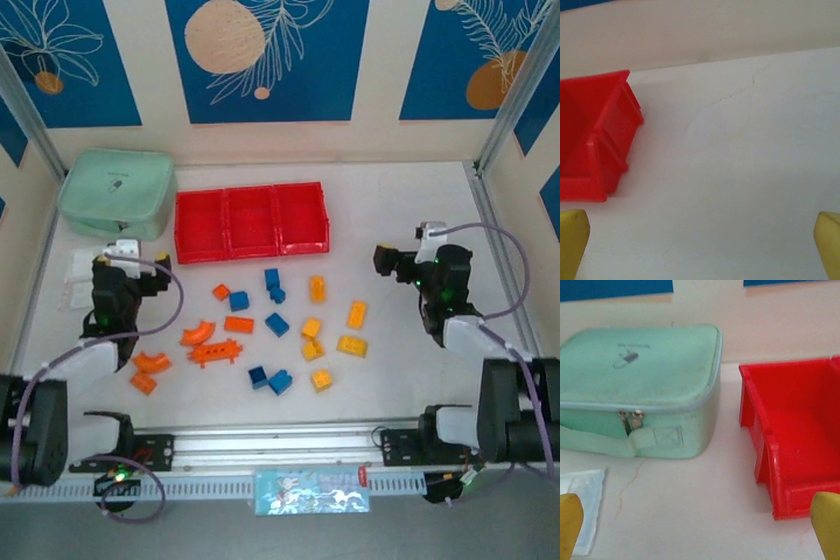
Q: Give an estimate of the distance between the point at (793, 359) and the mint green zippered pouch @ (621, 391).
A: 0.38 metres
Q: Give an estimate of the distance between the point at (635, 392) and the point at (631, 294).
A: 0.26 metres
Q: Give an estimate of the distance between the point at (710, 508) and the point at (659, 531).
A: 0.06 metres
Q: Give an estimate of the distance between the point at (732, 336) and the point at (649, 363).
A: 0.23 metres
Q: Please tell me the depth of the mint green zippered pouch @ (621, 391) as seen from the camera.
A: 0.26 metres
Q: Pick the nearer of the point at (732, 336) and the point at (635, 392).
A: The point at (635, 392)
Q: Compared with the point at (710, 508), is the point at (793, 359) closer to the camera?
A: No
Q: Which would the camera see as farther away: the point at (631, 294) or the point at (649, 363)?
A: The point at (631, 294)
